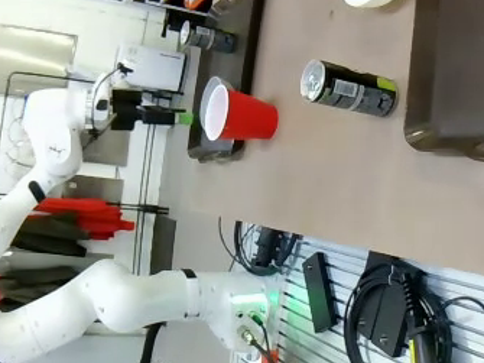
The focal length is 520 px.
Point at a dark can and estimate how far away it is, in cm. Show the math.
Position in the image: (328, 84)
Endpoints: (344, 109), (353, 71)
Span in pixels = √((353 − 344)² + (109 − 71)²) = 39 px
Actual span ≈ 4.8 cm
Distance = focal length × actual span ÷ span in pixels = 520 × 4.8 ÷ 39 = 64.0 cm
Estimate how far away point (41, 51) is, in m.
3.822
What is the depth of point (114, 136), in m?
4.286
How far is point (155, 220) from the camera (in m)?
4.455
